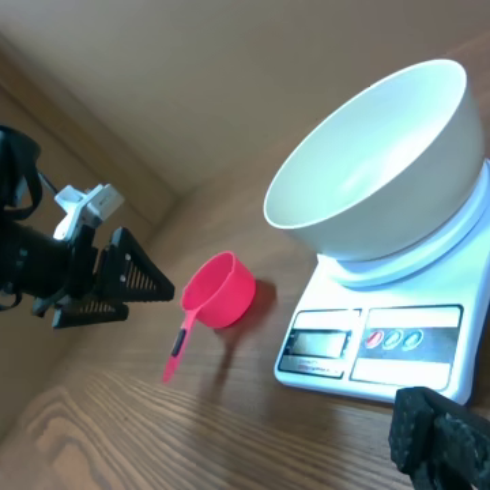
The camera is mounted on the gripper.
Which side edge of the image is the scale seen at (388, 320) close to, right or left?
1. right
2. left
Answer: 1. right
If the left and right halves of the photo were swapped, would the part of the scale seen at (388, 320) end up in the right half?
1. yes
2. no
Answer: 2. no
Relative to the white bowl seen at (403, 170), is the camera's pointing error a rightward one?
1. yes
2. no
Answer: 2. no
